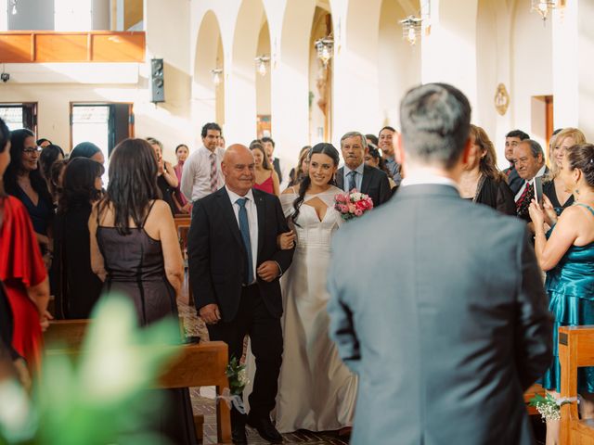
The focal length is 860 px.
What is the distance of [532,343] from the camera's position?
2.07m

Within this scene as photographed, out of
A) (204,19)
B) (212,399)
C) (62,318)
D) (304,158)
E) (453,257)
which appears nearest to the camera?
(453,257)

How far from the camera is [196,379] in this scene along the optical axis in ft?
12.5

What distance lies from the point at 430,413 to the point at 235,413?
10.2 feet

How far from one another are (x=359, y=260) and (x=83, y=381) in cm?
166

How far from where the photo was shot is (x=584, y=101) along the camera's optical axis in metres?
7.01

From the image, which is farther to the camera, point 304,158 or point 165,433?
point 304,158

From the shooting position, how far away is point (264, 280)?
4.98 m

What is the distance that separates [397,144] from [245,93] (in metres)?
16.7

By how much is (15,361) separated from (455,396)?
1.41 meters

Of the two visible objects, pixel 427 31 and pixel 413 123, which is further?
pixel 427 31

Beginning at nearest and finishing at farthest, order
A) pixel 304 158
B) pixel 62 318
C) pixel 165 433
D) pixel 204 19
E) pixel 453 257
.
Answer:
pixel 453 257
pixel 165 433
pixel 62 318
pixel 304 158
pixel 204 19

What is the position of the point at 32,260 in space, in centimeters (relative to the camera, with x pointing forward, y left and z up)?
(282, 87, -13)

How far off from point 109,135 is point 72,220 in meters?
19.7

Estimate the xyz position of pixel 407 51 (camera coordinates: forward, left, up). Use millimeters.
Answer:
(17766, -2289, 3534)

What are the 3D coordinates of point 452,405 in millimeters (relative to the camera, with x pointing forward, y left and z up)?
(2002, -362, -426)

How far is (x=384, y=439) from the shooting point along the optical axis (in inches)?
81.0

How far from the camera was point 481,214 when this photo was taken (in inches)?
78.7

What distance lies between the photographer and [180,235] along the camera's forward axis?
10742mm

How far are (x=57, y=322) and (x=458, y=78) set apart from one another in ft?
19.5

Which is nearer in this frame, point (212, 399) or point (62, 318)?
point (62, 318)

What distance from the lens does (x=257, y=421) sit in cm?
516

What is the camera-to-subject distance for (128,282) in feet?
13.4
